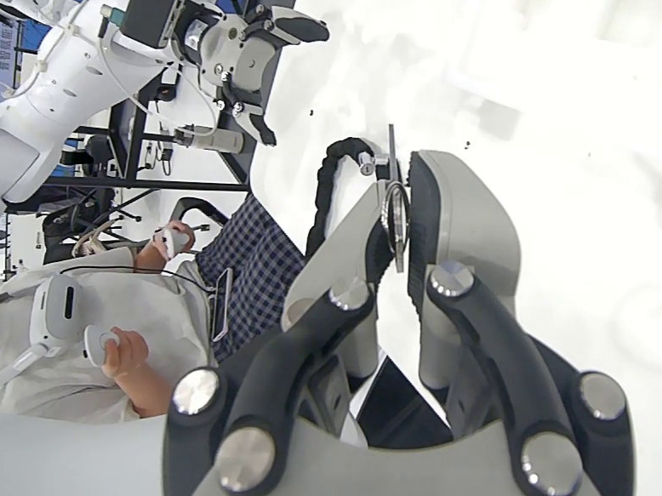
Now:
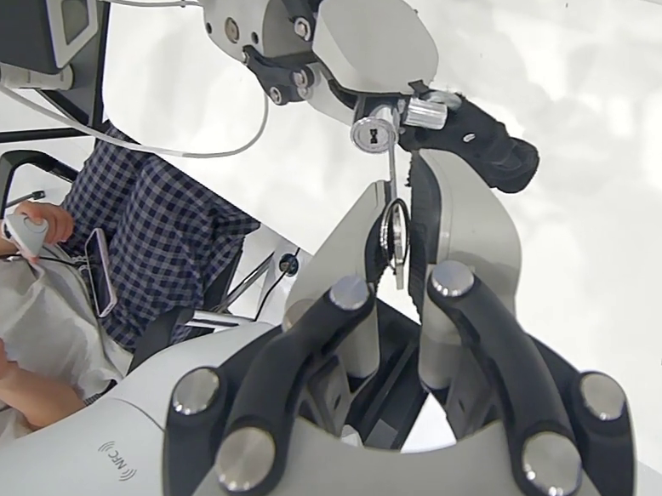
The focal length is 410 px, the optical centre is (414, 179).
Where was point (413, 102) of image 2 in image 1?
hidden
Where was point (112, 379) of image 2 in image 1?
hidden
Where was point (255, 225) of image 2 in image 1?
hidden
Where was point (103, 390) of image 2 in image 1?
hidden
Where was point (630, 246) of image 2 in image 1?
[633, 394]
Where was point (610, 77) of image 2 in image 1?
[622, 225]
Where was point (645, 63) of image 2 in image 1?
[655, 216]
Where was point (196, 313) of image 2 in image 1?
hidden
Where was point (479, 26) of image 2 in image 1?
[515, 162]
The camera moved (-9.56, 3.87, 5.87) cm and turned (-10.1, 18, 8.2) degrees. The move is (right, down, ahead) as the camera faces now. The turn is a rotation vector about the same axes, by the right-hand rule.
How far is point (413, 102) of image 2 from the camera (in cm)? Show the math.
Same point in image 1: hidden, so can't triangulate
Estimated depth ≈ 16.9 cm
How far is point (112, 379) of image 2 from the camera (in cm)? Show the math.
Same point in image 1: hidden, so can't triangulate
Estimated depth ≈ 71.2 cm
